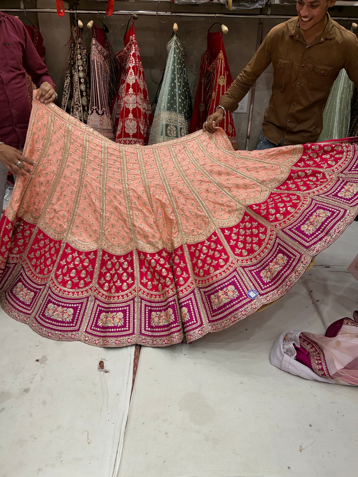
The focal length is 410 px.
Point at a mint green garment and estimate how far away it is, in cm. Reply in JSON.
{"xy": [172, 97], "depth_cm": 319.1}
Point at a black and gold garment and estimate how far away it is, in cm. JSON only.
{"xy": [77, 79], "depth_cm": 319.3}
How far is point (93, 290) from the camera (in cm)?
225.6
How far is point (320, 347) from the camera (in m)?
2.10
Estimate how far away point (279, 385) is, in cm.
205.9
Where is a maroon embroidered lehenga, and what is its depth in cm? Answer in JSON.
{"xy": [131, 97], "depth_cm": 315.7}
